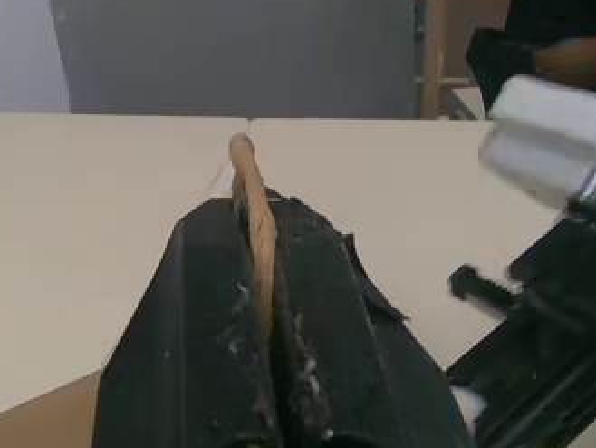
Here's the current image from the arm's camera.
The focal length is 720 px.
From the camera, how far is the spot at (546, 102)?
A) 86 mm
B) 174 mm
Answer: B
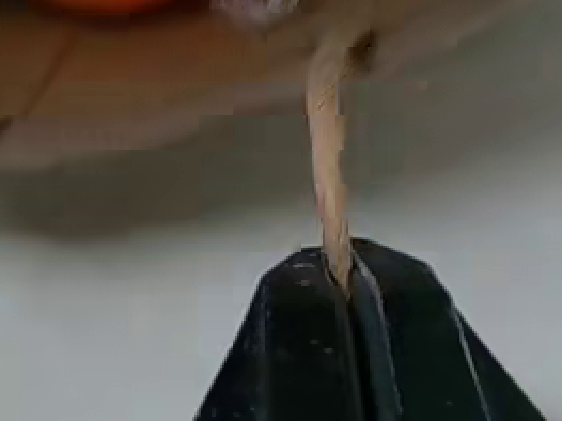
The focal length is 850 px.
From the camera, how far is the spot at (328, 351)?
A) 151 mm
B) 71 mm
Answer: B
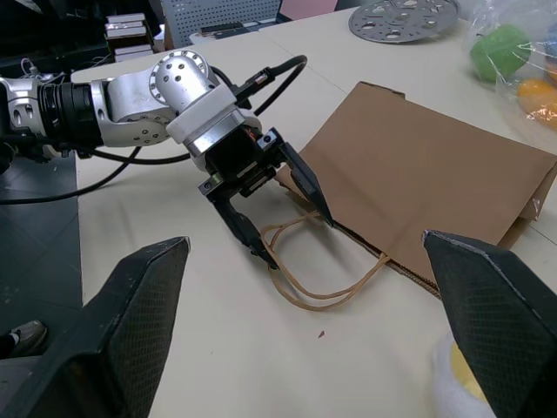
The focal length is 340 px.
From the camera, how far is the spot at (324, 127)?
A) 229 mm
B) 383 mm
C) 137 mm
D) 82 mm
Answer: B
